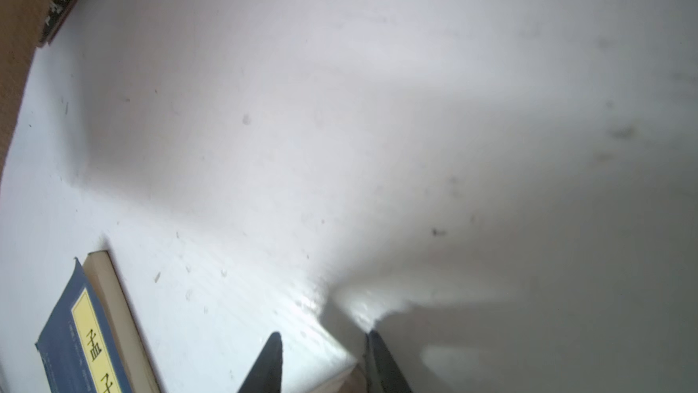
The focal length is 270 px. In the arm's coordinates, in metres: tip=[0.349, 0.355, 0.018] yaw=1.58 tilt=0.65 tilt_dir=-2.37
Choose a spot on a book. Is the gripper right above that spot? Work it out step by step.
Book: at (102, 381)
Spot straight below the gripper: (334, 336)
Offset right in the image ≈ -0.158 m
Offset up in the image ≈ -0.062 m
Image right, in the arm's axes = (cos(yaw), sin(yaw)) = (cos(1.58), sin(1.58)) = (-0.009, 1.000)
Image up, in the arm's axes = (-sin(yaw), cos(yaw)) = (-1.000, -0.009)
Move = offset right × image right + offset up × image up = -0.158 × (-0.009, 1.000) + (-0.062) × (-1.000, -0.009) = (0.063, -0.157) m
Target = tip + move = (0.349, 0.355) + (0.063, -0.157) = (0.412, 0.198) m
Distance to move = √(0.063² + (-0.157)²) = 0.169 m
Lined up (within 0.02 m)? 0.169 ≥ 0.02, so no
